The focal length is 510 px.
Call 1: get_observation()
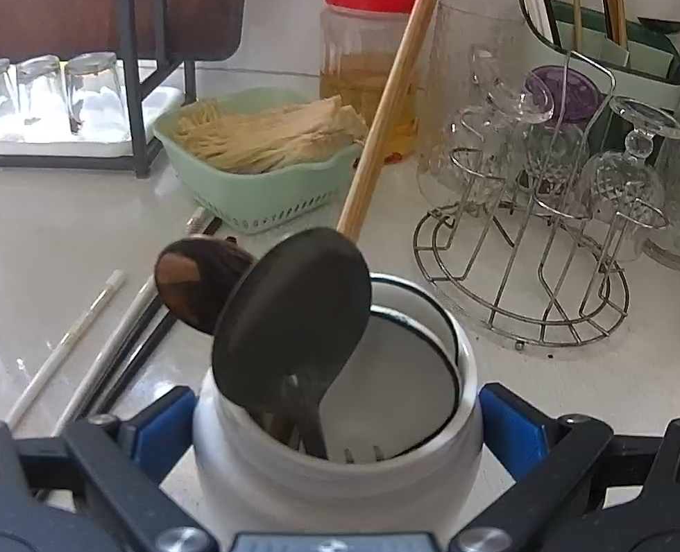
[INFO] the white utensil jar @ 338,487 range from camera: 3.8 inches
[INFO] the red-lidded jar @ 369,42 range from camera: 15.9 inches
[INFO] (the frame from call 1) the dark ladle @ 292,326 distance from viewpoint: 3.9 inches
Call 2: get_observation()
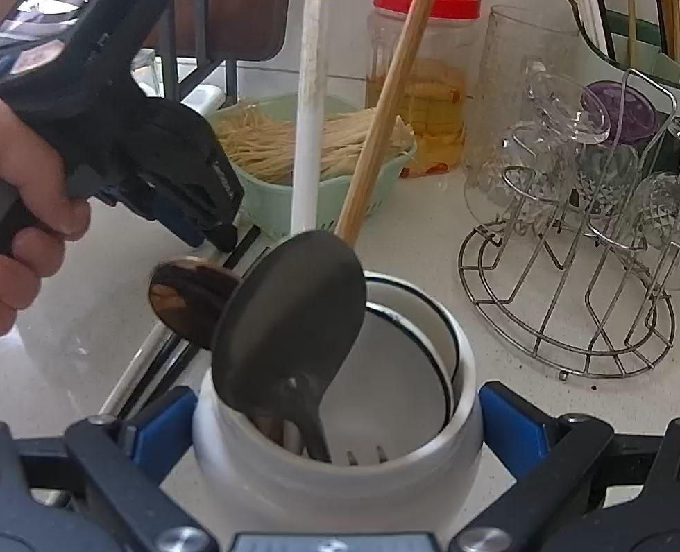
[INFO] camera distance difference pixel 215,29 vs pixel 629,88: 5.4 inches
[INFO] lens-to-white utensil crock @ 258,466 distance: 3.8 inches
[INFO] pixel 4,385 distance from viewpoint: 9.8 inches
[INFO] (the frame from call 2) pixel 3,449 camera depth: 2.7 inches
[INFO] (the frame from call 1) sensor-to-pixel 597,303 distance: 13.4 inches
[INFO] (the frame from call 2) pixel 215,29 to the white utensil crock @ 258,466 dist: 16.7 inches
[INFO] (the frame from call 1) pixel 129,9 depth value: 13.0 inches
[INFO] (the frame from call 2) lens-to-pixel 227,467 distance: 4.0 inches
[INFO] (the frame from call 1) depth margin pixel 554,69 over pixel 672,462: 9.7 inches
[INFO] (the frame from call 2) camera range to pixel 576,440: 3.2 inches
